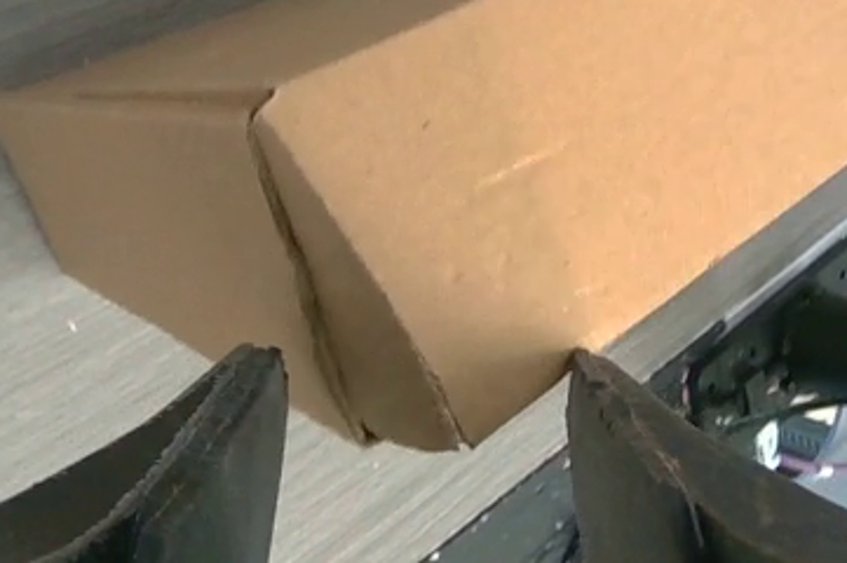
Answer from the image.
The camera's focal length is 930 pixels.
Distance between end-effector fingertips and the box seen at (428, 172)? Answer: around 1.2 in
